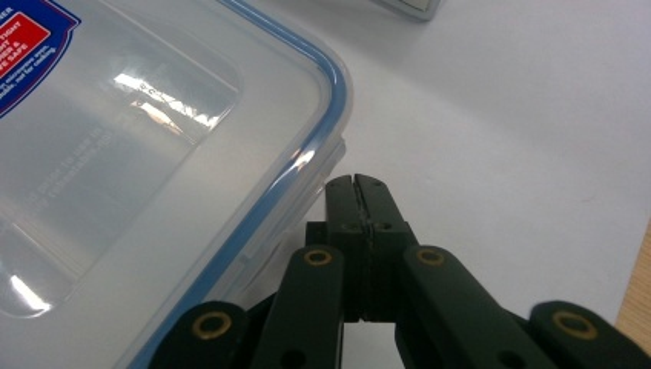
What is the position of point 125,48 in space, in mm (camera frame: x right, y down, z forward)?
(-102, -69, 169)

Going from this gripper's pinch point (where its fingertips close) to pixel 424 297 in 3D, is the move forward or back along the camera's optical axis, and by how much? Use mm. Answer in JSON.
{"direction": "back", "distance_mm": 51}

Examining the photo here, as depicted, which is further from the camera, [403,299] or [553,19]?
[553,19]

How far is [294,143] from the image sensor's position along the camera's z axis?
0.520 feet

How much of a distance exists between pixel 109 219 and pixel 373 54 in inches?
5.93

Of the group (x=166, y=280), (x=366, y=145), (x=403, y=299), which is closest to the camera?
(x=403, y=299)

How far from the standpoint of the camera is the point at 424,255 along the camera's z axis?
73 mm

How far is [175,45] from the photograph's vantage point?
0.563 feet

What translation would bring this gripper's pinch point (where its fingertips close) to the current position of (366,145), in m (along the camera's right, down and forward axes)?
(0.011, -0.026, 0.051)

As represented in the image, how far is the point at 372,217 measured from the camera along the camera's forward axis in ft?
0.284

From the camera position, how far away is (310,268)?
0.070 meters

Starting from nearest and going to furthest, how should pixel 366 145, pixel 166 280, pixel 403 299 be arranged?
1. pixel 403 299
2. pixel 166 280
3. pixel 366 145

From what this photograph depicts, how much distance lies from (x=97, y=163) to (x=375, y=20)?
158mm

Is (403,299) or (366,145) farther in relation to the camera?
(366,145)

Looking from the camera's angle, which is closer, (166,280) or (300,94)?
(166,280)

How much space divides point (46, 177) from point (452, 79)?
0.200 m

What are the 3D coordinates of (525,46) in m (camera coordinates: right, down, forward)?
(0.108, -0.074, 0.179)

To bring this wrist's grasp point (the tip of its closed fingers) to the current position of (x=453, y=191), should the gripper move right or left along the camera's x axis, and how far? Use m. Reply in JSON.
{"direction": "right", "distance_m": 0.052}

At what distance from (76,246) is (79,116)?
62 millimetres

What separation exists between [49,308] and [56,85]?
4.09 inches

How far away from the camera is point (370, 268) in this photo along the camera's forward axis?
0.260ft

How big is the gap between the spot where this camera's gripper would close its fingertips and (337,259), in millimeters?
42

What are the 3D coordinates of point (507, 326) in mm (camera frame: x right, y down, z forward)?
(29, 23, 52)

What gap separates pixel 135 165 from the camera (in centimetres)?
15.4

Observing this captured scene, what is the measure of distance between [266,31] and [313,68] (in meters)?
0.033

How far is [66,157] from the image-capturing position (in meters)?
0.153

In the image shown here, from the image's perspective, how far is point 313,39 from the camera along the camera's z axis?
177 mm
